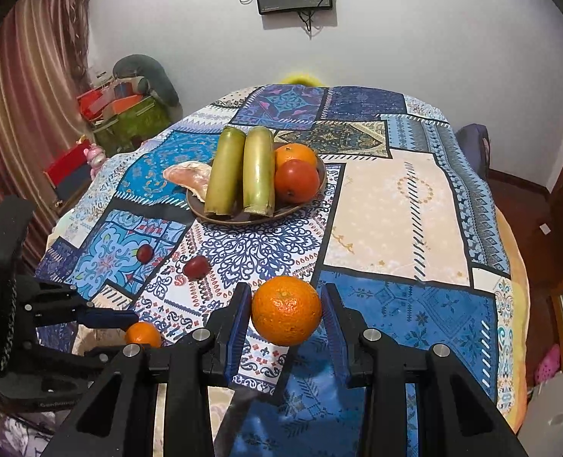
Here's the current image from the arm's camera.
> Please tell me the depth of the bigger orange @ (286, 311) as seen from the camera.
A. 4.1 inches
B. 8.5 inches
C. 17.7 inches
A
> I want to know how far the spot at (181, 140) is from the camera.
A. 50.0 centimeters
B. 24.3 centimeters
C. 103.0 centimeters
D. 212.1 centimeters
A
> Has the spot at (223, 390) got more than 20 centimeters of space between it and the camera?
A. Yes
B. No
B
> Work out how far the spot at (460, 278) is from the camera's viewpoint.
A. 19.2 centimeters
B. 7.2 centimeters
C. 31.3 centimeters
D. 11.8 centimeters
A
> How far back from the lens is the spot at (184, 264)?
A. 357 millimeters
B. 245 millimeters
B
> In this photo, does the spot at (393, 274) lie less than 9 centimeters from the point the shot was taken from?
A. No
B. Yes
A
